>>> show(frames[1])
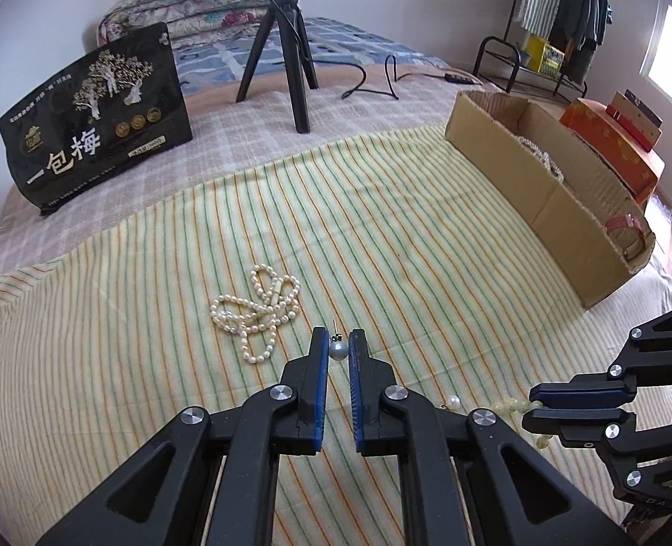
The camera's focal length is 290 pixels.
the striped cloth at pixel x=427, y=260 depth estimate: 7.7 inches.
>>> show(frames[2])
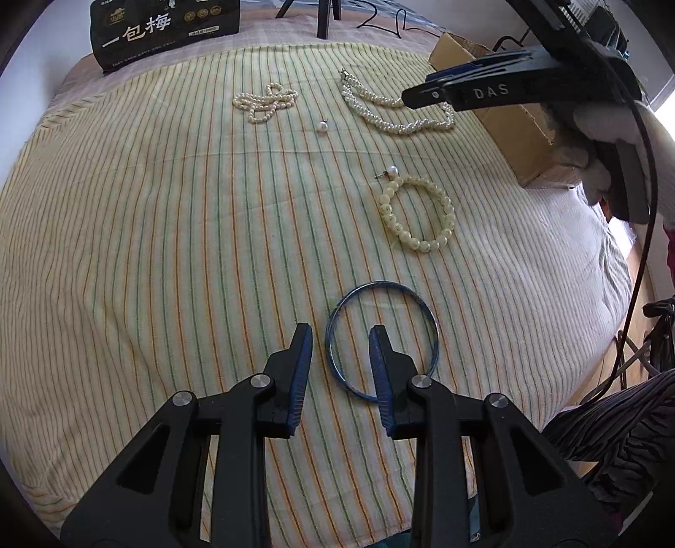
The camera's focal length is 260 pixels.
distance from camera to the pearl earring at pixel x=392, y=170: 7.0 inches.
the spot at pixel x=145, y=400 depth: 3.9 inches.
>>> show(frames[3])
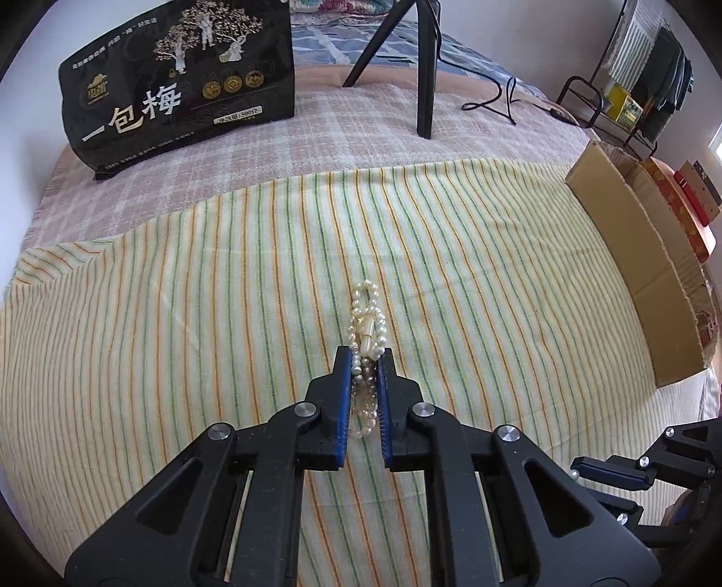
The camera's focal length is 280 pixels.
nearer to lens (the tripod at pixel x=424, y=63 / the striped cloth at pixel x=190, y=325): The striped cloth.
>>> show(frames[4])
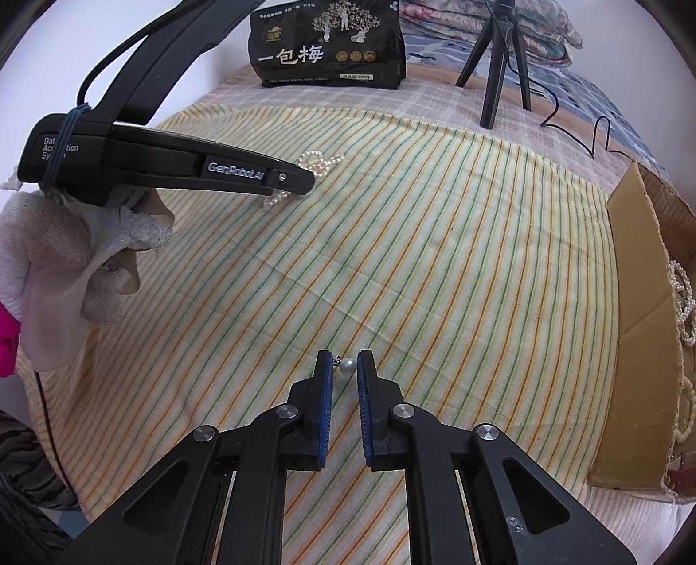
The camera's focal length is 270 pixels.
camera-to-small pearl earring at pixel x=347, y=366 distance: 5.0 inches.
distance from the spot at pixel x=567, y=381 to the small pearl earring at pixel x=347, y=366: 4.9 inches.
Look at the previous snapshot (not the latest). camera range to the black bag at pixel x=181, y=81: 6.0 inches.
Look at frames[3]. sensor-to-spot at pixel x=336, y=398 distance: 3.3 inches.
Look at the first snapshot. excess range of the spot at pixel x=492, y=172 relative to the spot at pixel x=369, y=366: 5.9 inches.
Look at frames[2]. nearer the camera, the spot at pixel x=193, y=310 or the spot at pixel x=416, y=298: The spot at pixel x=193, y=310.
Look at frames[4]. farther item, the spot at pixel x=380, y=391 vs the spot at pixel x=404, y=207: The spot at pixel x=404, y=207.
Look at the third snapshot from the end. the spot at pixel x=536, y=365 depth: 6.0 inches.
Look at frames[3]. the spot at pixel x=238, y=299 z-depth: 5.3 inches.
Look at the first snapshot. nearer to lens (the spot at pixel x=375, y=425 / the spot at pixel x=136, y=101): The spot at pixel x=375, y=425.
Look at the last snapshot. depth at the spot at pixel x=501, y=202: 6.9 inches.
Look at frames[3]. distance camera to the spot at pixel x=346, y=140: 8.3 inches.
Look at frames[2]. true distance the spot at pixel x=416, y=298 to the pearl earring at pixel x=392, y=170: 3.7 inches.
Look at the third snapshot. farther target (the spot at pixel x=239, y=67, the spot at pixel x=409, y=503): The spot at pixel x=239, y=67.
